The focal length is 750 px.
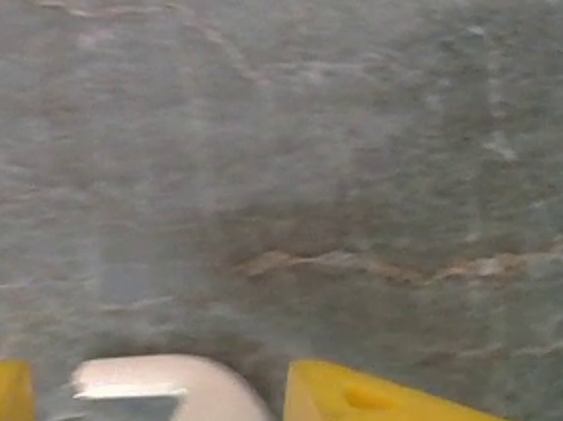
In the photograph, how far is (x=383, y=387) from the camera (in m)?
0.088

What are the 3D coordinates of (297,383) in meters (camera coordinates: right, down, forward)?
(0.001, 0.020, 0.090)

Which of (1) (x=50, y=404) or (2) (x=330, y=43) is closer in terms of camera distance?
(2) (x=330, y=43)

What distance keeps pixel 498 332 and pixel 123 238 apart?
5.9 cm

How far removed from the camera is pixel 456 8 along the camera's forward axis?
108 mm

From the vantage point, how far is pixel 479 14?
107mm

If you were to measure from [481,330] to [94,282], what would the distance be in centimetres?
6.1

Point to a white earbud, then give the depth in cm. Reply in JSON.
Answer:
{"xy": [217, 410], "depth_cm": 12.0}

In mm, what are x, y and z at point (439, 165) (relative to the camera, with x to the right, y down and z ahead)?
(22, -7, 112)

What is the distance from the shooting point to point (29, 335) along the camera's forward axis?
132 mm

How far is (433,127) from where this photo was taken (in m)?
0.111

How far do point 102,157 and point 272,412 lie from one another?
0.161 feet

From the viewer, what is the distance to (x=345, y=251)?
0.117 meters

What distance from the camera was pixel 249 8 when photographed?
0.114 meters

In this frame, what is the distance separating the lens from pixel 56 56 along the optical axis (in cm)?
12.2

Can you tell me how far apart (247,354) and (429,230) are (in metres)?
0.035
